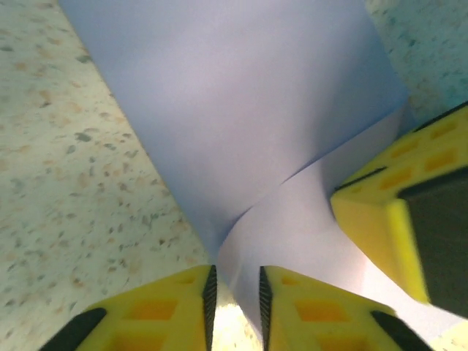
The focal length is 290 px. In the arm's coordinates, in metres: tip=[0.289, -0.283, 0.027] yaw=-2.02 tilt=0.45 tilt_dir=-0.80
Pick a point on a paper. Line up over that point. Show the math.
Paper: at (248, 110)
Going straight down, the gripper lands at: (231, 263)
Error right in the image ≈ 0.007 m
Error up in the image ≈ 0.058 m
Image right, in the arm's axes = (cos(yaw), sin(yaw)) = (cos(-2.02), sin(-2.02)) = (-0.434, -0.901)
Image up, in the arm's axes = (-sin(yaw), cos(yaw)) = (0.901, -0.434)
Move = error right × image right + error up × image up = 0.007 × (-0.434, -0.901) + 0.058 × (0.901, -0.434) = (0.049, -0.031) m
Goal = tip + move = (0.289, -0.283) + (0.049, -0.031) = (0.338, -0.314) m
Distance to move = √(0.049² + (-0.031)²) = 0.058 m
Already lined up (within 0.02 m)? 0.058 ≥ 0.02, so no
